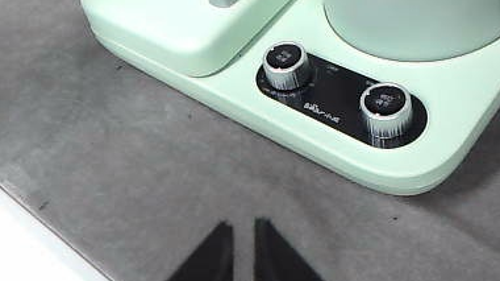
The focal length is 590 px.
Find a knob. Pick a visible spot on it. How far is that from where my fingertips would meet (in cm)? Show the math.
Where the fingertips would meet: at (245, 241), depth ~ 12.3 cm
Knob: at (287, 67), depth ~ 42.8 cm
Ahead = object depth - fingertip depth = 42.8 - 12.3 = 30.5 cm
Right of the fingertips ~ 3.3 cm
Down from the fingertips ~ -5.2 cm
Total distance = sqrt(ahead**2 + right**2 + down**2) = sqrt(30.5**2 + 3.3**2 + (-5.2)**2) = 31.1 cm
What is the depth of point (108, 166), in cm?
50.4
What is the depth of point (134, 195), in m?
0.48
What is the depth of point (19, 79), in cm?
61.0
